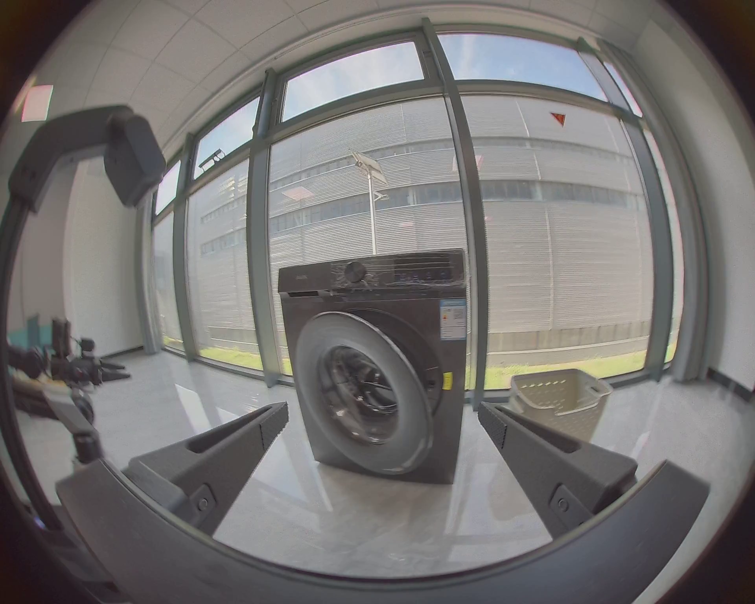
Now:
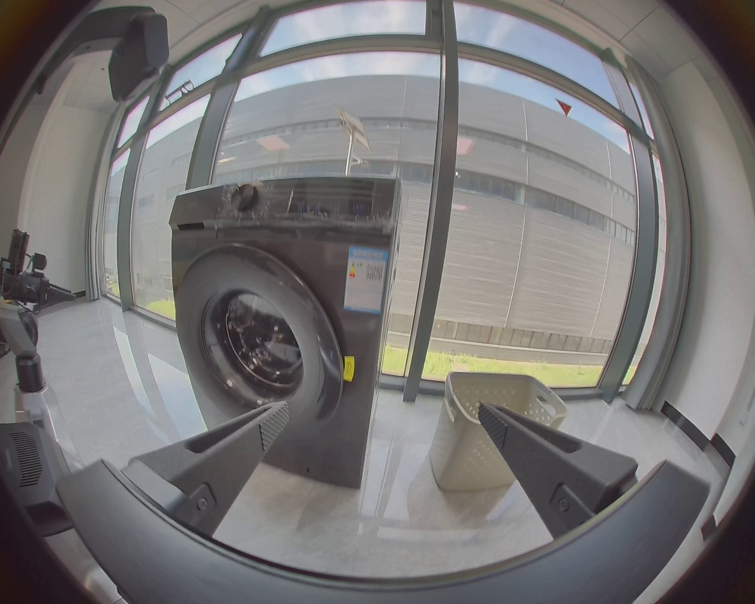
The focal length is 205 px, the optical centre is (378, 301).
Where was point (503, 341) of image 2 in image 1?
[552, 343]
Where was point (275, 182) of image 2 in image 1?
[375, 258]
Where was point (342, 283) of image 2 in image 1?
[437, 325]
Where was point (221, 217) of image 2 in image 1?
[335, 287]
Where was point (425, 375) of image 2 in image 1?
[486, 387]
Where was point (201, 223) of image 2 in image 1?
[315, 292]
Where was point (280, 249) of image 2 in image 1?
[390, 307]
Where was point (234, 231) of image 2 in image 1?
[348, 298]
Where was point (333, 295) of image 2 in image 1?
[430, 336]
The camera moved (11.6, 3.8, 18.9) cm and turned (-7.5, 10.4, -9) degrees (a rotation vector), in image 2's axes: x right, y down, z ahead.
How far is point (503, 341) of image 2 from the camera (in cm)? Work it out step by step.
Match in image 1: (552, 343)
Lens distortion: too large to triangulate
Estimated depth ~ 97.5 cm
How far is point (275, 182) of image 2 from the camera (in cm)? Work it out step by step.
Match in image 1: (375, 258)
Lens distortion: too large to triangulate
Estimated depth ~ 32.9 cm
